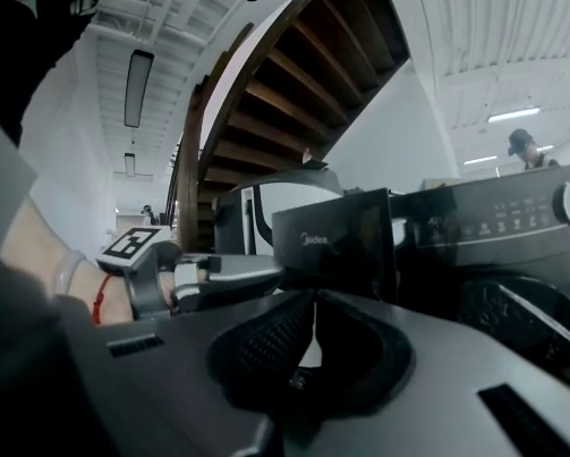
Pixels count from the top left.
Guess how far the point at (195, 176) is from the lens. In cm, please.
143.5 cm
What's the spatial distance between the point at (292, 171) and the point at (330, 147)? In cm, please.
147.8 cm
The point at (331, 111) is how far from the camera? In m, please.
1.483 m
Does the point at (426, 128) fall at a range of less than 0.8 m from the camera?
No
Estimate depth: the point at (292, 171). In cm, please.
71.3 cm
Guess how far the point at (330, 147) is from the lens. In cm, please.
188.8 cm
